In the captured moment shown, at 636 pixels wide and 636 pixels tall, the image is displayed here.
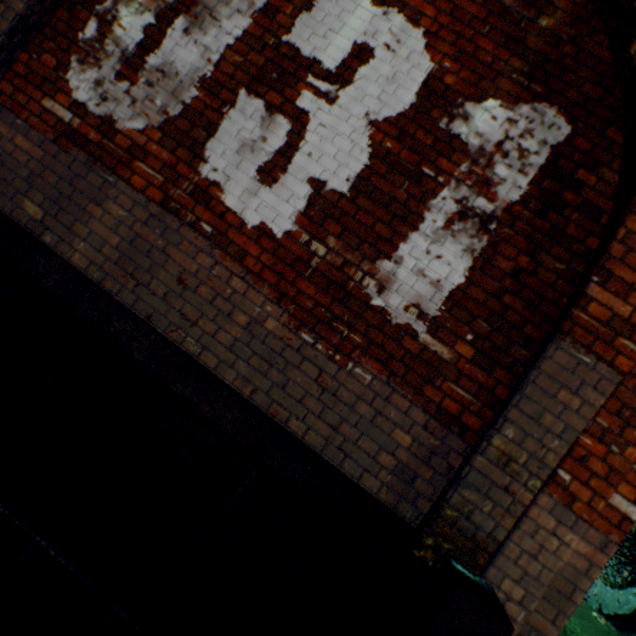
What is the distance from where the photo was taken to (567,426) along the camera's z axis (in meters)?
2.73

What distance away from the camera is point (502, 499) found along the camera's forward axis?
2.73 m

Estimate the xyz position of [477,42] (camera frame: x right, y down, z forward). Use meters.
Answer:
(1.18, -2.01, 3.36)

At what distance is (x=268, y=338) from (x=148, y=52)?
2.46 meters

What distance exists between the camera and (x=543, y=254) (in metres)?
3.08

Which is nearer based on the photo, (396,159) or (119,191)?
(396,159)

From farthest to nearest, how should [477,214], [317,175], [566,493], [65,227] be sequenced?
[65,227]
[317,175]
[477,214]
[566,493]

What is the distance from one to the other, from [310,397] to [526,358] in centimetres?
149

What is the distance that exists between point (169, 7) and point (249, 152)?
1392 millimetres

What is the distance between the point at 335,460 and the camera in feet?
10.1

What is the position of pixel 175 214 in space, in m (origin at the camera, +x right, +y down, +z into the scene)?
(-1.05, -0.77, 3.51)

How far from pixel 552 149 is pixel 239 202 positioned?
226 centimetres

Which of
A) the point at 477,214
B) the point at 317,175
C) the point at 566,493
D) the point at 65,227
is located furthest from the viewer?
the point at 65,227

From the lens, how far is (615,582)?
8005 mm

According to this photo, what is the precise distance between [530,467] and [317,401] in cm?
143

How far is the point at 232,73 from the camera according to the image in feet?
11.8

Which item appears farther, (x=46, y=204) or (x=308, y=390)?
(x=46, y=204)

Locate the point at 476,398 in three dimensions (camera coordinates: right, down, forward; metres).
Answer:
(1.07, 0.55, 3.01)

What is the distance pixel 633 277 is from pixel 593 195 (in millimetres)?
690

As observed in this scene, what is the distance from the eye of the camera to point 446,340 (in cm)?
310

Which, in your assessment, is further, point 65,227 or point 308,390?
point 65,227

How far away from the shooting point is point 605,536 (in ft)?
9.29

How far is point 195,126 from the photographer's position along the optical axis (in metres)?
3.58
